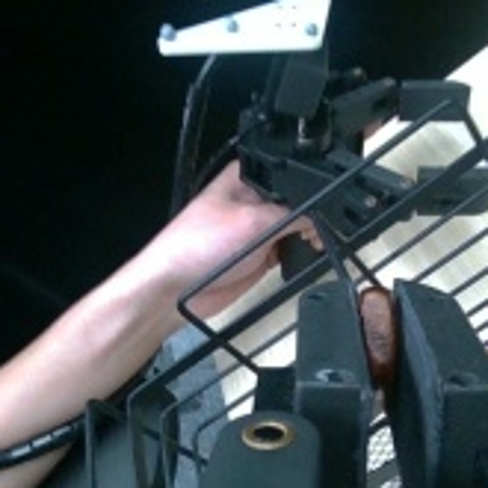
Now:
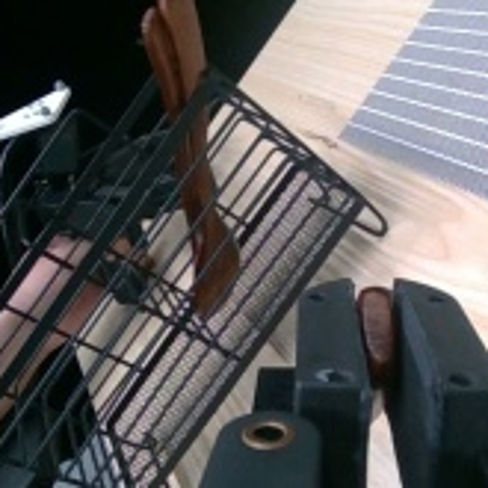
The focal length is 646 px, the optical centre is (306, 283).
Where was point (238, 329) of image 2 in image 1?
hidden
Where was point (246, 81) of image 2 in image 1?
out of view
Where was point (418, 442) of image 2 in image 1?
on the gripper
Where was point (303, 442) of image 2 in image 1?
on the gripper
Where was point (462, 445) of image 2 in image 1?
on the gripper
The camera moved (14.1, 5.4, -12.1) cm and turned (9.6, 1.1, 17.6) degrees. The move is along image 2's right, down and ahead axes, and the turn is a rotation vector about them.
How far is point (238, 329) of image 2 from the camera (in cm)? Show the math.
Match in image 1: hidden, so can't triangulate
Depth by eye ≈ 40.3 cm
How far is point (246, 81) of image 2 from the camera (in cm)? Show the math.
Match in image 1: out of view, so can't triangulate
Depth by eye ≈ 58.5 cm
